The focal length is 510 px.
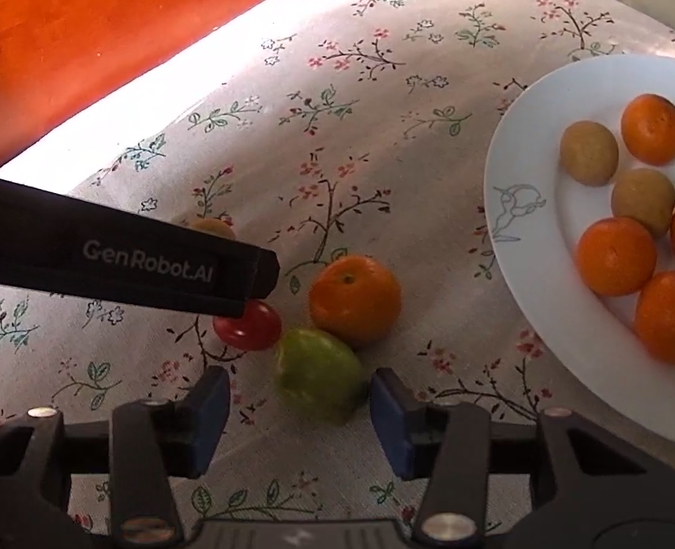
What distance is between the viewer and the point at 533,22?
278 mm

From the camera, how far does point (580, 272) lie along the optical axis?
0.554ft

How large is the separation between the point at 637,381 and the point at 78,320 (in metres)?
0.23

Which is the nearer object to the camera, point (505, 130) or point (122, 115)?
point (505, 130)

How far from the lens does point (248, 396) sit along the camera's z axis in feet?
0.59

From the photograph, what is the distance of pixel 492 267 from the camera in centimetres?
19.5

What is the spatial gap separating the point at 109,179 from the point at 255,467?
189 millimetres

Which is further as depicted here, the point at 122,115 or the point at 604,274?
the point at 122,115

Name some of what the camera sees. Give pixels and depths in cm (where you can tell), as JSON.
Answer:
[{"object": "white plate", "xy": [532, 236], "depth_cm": 18.4}, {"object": "green fruit", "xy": [319, 372], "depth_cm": 15.9}, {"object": "tomato", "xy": [249, 326]}]

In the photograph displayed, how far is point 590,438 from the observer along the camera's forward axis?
7.7cm

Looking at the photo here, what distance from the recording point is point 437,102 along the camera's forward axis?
0.25m

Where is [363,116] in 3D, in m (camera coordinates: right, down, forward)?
(0.014, -0.082, 0.259)

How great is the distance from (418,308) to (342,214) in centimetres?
5.6

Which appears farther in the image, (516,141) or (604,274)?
(516,141)

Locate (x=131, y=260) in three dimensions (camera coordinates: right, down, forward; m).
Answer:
(-0.044, -0.003, 0.103)

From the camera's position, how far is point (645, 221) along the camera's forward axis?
0.17 meters

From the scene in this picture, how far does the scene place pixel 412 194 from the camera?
22.3 centimetres

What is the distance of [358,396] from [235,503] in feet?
0.18
